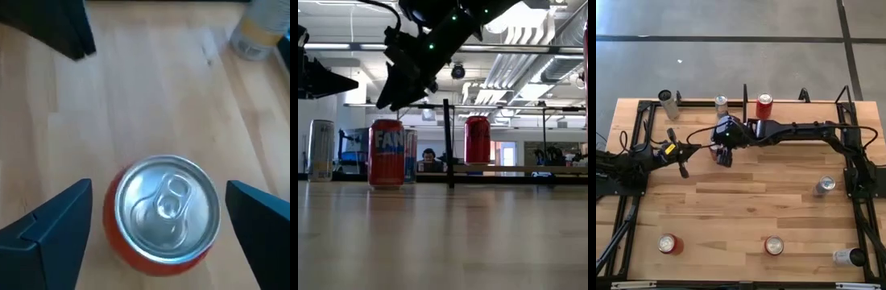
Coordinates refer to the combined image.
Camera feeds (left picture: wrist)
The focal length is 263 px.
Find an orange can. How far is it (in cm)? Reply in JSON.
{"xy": [162, 207], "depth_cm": 12.9}
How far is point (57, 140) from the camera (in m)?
0.266
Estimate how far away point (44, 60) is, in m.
0.304
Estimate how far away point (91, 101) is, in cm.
29.0
